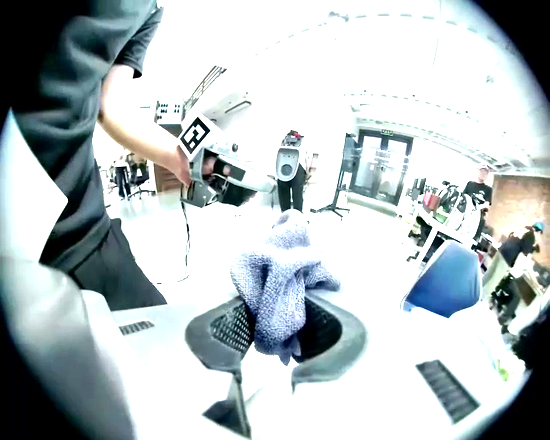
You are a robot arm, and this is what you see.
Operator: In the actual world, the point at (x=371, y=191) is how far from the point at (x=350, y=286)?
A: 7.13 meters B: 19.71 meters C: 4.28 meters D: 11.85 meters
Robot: C: 4.28 meters
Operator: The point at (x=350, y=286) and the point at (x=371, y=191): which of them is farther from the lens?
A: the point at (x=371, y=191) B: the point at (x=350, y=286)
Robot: A: the point at (x=371, y=191)
